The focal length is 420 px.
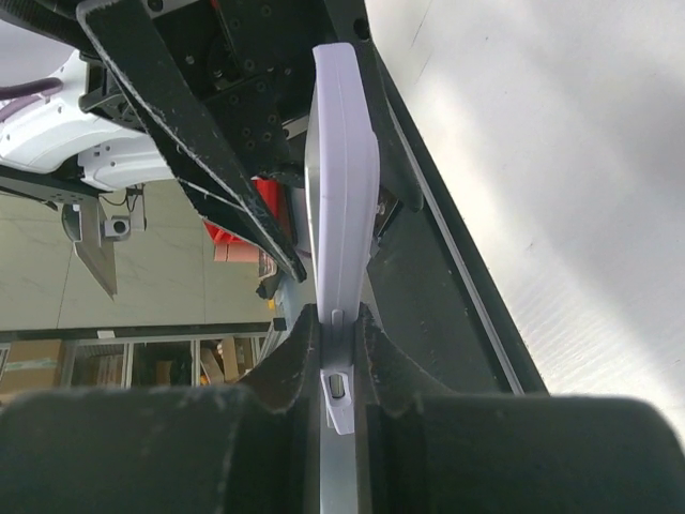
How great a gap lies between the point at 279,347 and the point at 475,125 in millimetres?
290

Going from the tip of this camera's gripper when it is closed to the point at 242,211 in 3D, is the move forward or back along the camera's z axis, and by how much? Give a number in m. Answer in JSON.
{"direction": "forward", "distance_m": 0.035}

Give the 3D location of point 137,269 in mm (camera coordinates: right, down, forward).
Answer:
(-1366, 44, 2753)

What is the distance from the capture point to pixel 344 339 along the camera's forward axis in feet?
0.399

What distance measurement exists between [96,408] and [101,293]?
9.791ft

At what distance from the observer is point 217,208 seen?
0.659 ft

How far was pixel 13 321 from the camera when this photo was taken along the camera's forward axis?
2.379 meters

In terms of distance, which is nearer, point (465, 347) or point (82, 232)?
point (465, 347)

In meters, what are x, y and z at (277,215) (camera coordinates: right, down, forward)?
(-0.132, -0.094, 0.840)

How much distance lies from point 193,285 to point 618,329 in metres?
2.869

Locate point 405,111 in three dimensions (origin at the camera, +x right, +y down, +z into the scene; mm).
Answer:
(65, -158, 438)

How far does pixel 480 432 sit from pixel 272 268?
0.826 meters

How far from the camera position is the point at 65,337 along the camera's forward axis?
2470 mm

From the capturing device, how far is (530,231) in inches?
10.93

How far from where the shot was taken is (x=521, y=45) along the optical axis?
0.945ft

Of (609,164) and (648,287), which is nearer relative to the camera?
(648,287)

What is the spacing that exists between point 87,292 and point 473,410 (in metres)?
3.017

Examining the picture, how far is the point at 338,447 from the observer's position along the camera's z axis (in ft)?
1.868

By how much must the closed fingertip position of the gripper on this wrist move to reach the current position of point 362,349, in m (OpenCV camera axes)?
(0.006, 0.003, -0.050)

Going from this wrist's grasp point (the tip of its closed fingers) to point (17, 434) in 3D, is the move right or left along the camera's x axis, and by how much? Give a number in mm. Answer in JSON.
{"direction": "left", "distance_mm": 24}

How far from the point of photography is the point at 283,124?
0.696ft

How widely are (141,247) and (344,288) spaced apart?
3052 mm

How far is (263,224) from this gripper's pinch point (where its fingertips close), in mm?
48

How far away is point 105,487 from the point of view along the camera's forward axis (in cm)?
2.9

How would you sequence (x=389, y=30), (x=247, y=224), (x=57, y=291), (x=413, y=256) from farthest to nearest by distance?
(x=57, y=291) → (x=389, y=30) → (x=413, y=256) → (x=247, y=224)

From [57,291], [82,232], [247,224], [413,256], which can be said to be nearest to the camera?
[247,224]
